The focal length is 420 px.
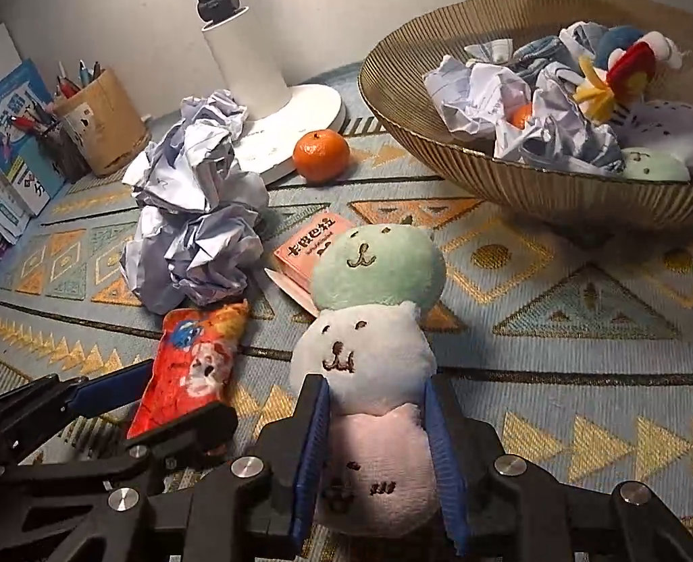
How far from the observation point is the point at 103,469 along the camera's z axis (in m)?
0.112

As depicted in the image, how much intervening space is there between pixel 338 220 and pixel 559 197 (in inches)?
4.77

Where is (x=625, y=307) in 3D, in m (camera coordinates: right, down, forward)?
(0.123, 0.012, 0.155)

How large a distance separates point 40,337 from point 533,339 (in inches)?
14.86

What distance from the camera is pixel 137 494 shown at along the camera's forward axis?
0.068m

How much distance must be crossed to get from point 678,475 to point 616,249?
11.4 centimetres

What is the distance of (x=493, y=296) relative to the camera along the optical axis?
0.183 m

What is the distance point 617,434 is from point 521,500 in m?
0.092

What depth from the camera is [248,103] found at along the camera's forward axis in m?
0.341

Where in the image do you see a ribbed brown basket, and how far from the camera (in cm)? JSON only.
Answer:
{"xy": [571, 194], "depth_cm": 12.4}

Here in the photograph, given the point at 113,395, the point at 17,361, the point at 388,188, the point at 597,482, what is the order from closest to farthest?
the point at 597,482 < the point at 113,395 < the point at 388,188 < the point at 17,361

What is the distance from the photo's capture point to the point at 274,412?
0.181 m

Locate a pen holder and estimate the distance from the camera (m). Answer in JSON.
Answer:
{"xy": [105, 127], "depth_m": 0.421}

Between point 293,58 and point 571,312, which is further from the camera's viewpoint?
point 293,58

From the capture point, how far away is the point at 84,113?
0.398m

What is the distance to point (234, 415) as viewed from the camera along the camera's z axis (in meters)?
0.171

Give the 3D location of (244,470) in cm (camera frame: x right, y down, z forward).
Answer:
(-2.1, 3.9, 7.8)

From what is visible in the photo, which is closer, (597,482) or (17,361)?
(597,482)

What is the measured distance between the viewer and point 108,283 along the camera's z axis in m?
0.301
